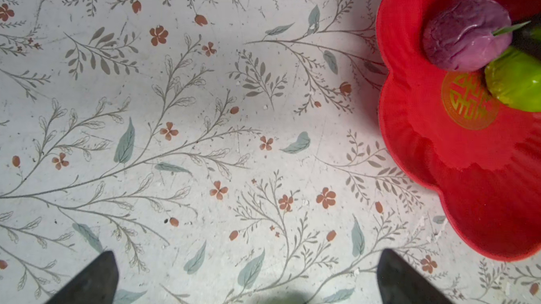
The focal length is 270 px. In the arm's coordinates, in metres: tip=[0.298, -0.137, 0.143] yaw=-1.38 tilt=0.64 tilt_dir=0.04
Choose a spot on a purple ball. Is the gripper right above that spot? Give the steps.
Purple ball: at (461, 46)
Where the gripper would land: (226, 205)
Gap right in the image ≈ 0.188 m
Gap up in the image ≈ 0.118 m
Image right, in the arm's axes = (cos(yaw), sin(yaw)) = (cos(-1.38), sin(-1.38)) = (0.190, -0.982)
Image up, in the arm's axes = (-sin(yaw), cos(yaw)) = (0.982, 0.190)
Move = gap right * image right + gap up * image up = 0.188 * (0.190, -0.982) + 0.118 * (0.982, 0.190) = (0.152, -0.162) m
Target = tip + move = (0.298, -0.137) + (0.152, -0.162) = (0.450, -0.299) m
Distance to move = sqrt(0.152^2 + (-0.162)^2) = 0.222 m
Lined up (within 0.02 m)? 0.222 >= 0.02, so no
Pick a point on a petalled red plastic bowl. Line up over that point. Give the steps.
Petalled red plastic bowl: at (528, 176)
Where the gripper would land: (226, 205)
Gap right in the image ≈ 0.273 m
Gap up in the image ≈ 0.020 m
Image right, in the arm's axes = (cos(yaw), sin(yaw)) = (cos(-1.38), sin(-1.38)) = (0.190, -0.982)
Image up, in the arm's axes = (-sin(yaw), cos(yaw)) = (0.982, 0.190)
Move = gap right * image right + gap up * image up = 0.273 * (0.190, -0.982) + 0.020 * (0.982, 0.190) = (0.072, -0.264) m
Target = tip + move = (0.298, -0.137) + (0.072, -0.264) = (0.370, -0.401) m
Distance to move = sqrt(0.072^2 + (-0.264)^2) = 0.274 m
Lined up already (within 0.02 m)? 0.274 >= 0.02, so no
